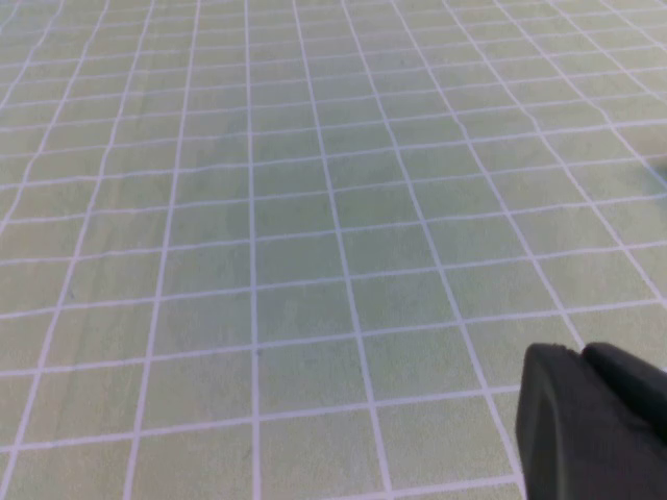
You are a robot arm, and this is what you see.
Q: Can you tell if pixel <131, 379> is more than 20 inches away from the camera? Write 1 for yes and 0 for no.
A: 0
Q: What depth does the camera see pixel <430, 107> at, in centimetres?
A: Approximately 48.5 centimetres.
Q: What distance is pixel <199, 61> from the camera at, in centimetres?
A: That's 58.6 centimetres.
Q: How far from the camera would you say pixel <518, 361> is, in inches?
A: Roughly 11.3 inches.
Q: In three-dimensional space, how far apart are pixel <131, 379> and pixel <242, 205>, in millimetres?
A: My estimate is 143 millimetres.
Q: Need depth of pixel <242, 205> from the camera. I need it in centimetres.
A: Depth: 40.1 centimetres.
